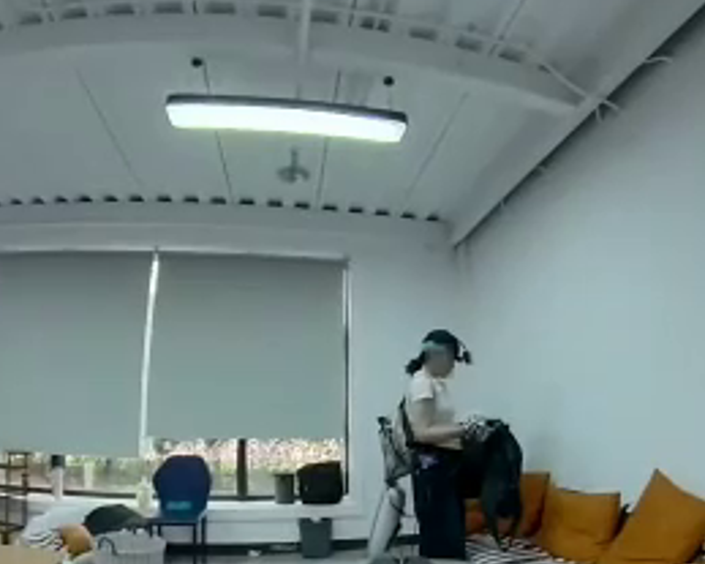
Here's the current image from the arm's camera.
1. what depth is the spot at (281, 222) at
Report lengths in meters.
3.57
2. Tell me the distance between the spot at (292, 55) and the spot at (281, 222). Report lengths in meters.
1.86
3. Need depth of the spot at (412, 58) from the camera. Report lengths in meters.
1.86
4. Give the depth of the spot at (202, 254) relative to the camera. Report lengths in meters.
3.66
5. I'm trying to figure out how much farther back the spot at (265, 374) is than the spot at (632, 232). Any idea (meters)?
1.64
6. Between the spot at (219, 549) and the spot at (202, 254), what's the distance (meters)?
2.48
